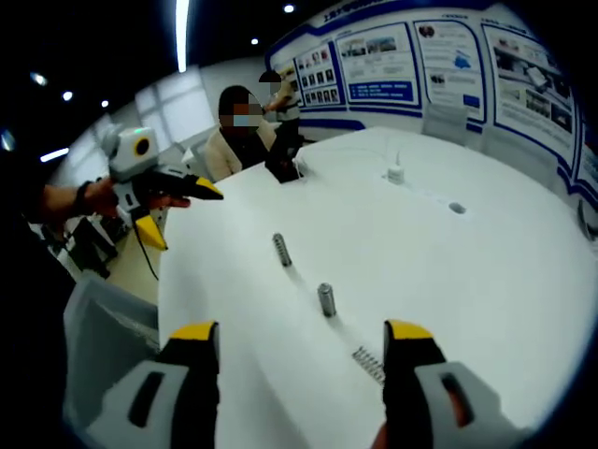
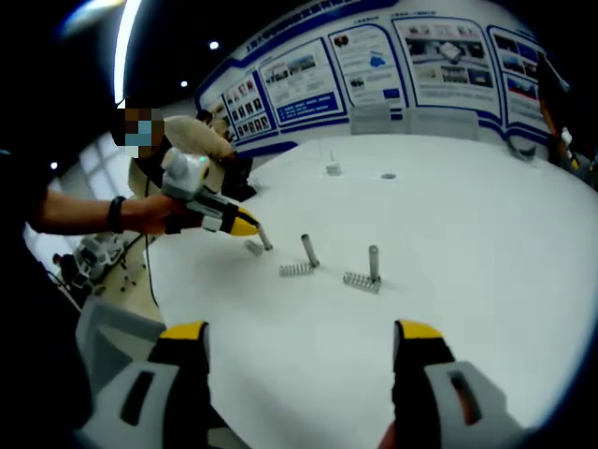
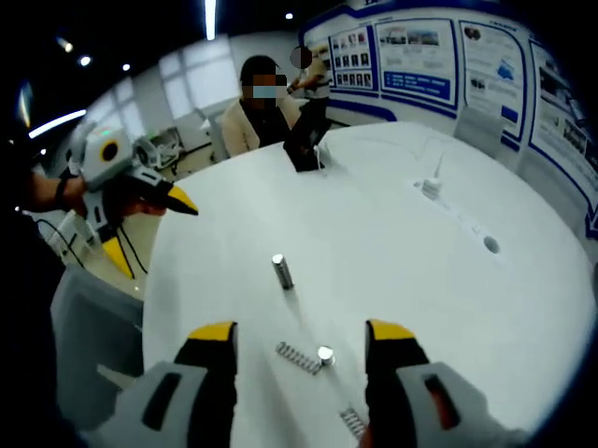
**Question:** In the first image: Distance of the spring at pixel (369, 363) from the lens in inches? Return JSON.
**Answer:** {"result_in": 6.4}

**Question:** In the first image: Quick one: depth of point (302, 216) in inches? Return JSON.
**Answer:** {"result_in": 15.7}

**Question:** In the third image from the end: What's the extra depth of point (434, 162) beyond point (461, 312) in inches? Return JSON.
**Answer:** {"result_in": 13.1}

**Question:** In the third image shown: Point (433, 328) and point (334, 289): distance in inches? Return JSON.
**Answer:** {"result_in": 5.4}

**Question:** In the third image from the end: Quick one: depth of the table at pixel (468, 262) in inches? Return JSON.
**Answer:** {"result_in": 8.6}

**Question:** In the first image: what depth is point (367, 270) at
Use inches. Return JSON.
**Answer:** {"result_in": 10.3}

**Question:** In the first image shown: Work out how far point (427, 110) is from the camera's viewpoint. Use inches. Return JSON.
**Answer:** {"result_in": 51.4}

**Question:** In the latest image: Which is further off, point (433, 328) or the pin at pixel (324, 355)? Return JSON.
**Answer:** {"result": "point (433, 328)"}

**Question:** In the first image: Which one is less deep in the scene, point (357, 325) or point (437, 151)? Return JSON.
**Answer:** {"result": "point (357, 325)"}

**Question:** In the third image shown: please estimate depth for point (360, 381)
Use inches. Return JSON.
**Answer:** {"result_in": 5.9}

